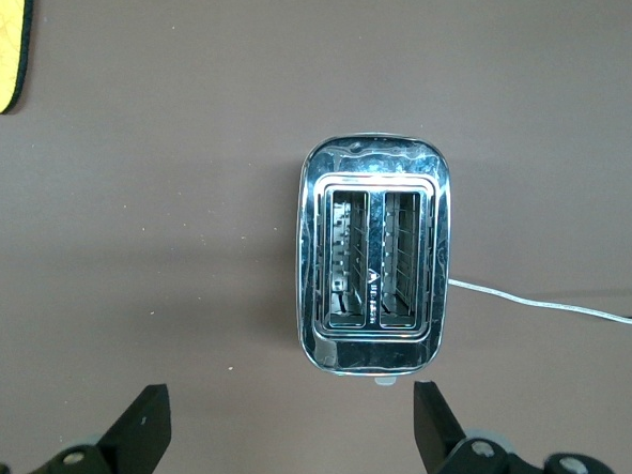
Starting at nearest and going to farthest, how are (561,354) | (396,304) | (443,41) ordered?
1. (396,304)
2. (443,41)
3. (561,354)

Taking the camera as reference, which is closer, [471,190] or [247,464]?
[471,190]

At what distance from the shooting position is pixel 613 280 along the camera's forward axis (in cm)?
59.9

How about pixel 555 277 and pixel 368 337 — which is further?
pixel 555 277

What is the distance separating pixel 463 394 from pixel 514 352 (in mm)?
99

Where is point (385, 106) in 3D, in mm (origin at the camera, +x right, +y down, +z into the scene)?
(98, -183, 581)

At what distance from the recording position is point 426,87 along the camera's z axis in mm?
578

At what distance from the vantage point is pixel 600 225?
59.2cm

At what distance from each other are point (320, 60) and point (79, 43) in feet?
1.106

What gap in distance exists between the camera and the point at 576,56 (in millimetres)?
572

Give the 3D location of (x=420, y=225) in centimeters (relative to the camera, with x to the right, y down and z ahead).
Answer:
(10.6, -1.2, 41.9)

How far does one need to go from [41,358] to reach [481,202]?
69.1 centimetres

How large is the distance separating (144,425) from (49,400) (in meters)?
0.635

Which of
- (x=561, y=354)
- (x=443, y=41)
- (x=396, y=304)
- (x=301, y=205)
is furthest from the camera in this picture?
(x=561, y=354)

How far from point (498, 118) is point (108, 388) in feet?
2.286

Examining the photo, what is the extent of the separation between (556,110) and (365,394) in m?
0.494

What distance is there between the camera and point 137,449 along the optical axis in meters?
0.124

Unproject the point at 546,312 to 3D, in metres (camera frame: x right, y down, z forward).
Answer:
(0.341, 0.112, 0.604)

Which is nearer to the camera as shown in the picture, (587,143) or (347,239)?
(347,239)

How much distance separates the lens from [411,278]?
1.468ft

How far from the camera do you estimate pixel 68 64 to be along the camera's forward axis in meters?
0.579

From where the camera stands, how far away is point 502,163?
1.923 ft

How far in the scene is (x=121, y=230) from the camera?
59.8 cm
